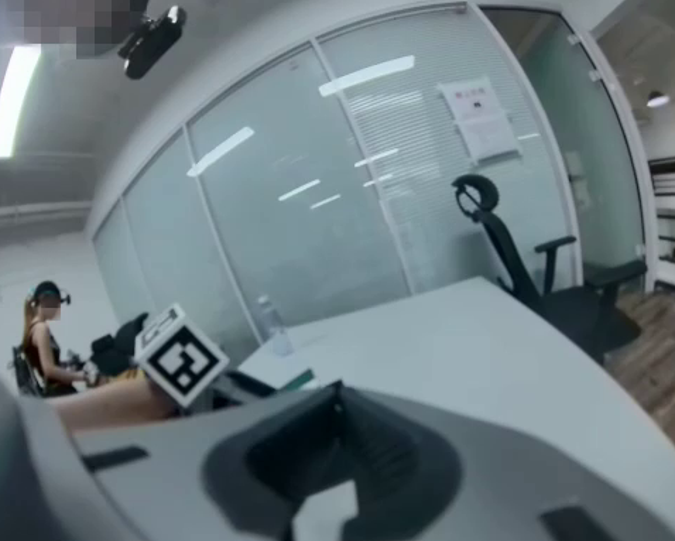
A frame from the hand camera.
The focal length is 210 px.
Compare the depth of the spot at [191, 216] and the spot at [432, 249]; which is closer to the camera?
A: the spot at [432, 249]
B: the spot at [191, 216]
A
Looking at this photo, what's the depth of the spot at [247, 307]?
A: 390 millimetres
B: 744 millimetres
C: 1419 millimetres
C
How far off is the spot at [230, 136] from whoever took this picture?
A: 776 millimetres
B: 1231 millimetres
B
